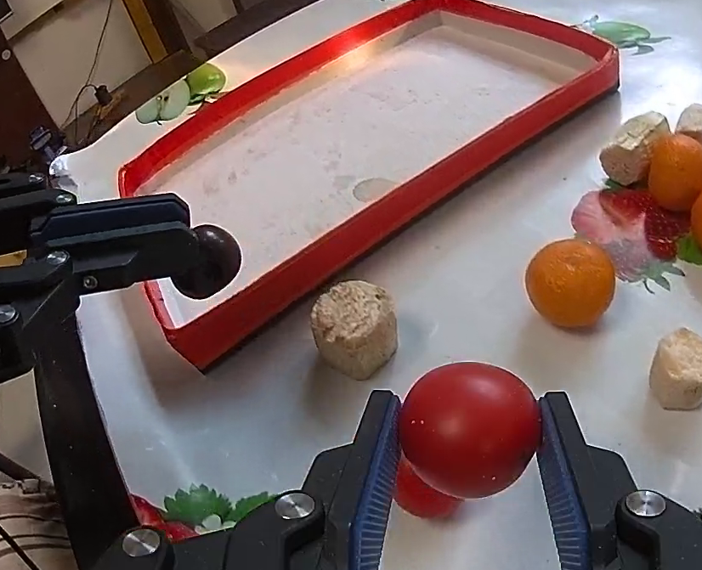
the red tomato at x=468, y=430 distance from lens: 0.102 meters.
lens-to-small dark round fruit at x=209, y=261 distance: 0.179 meters.
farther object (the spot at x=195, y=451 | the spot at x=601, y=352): The spot at x=195, y=451.
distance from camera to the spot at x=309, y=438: 0.205 meters.
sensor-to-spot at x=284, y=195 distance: 0.312 meters.
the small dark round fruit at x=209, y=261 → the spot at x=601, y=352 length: 0.150 meters.
